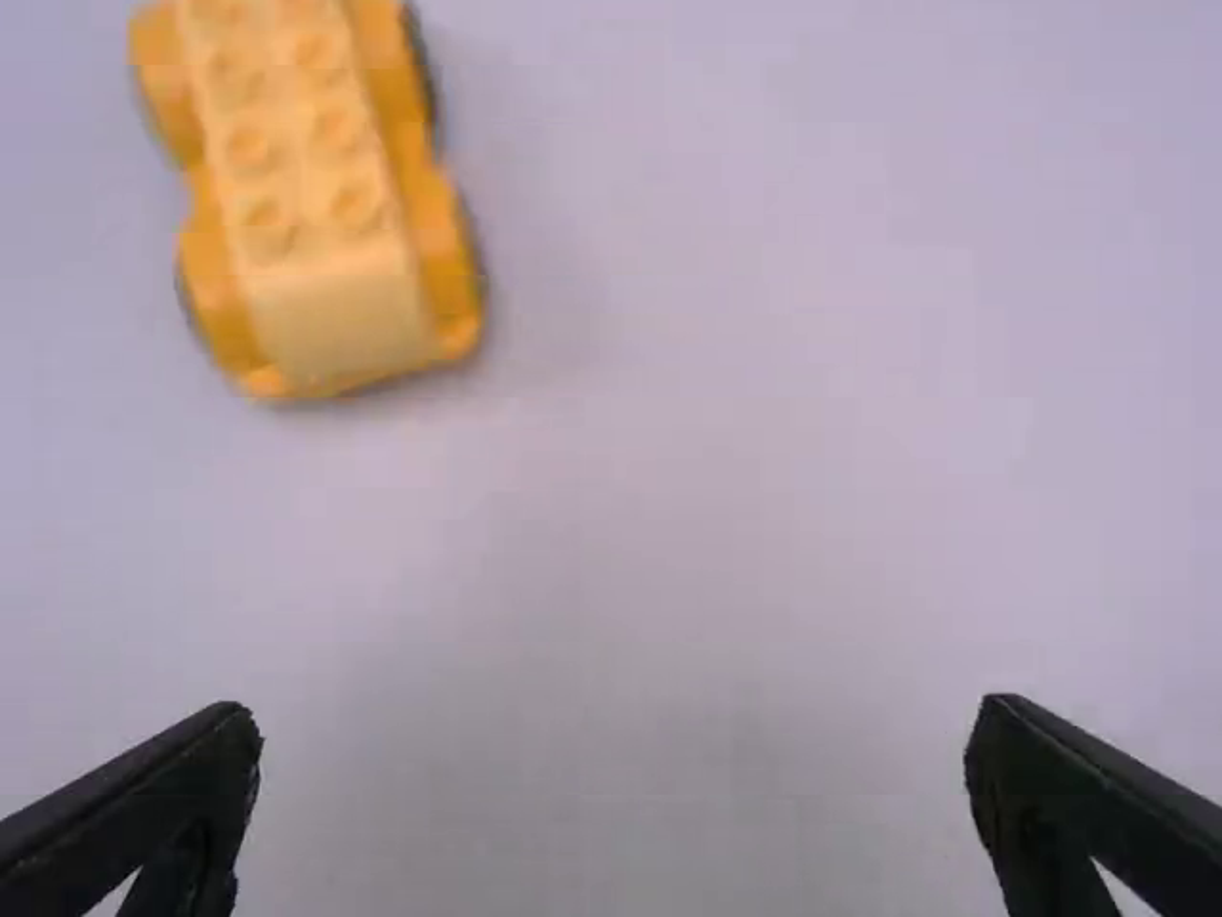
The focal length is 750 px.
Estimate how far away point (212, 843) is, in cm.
8.5
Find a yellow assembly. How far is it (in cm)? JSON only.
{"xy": [329, 272], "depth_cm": 14.5}
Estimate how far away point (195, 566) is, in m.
0.17
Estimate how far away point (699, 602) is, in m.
0.18
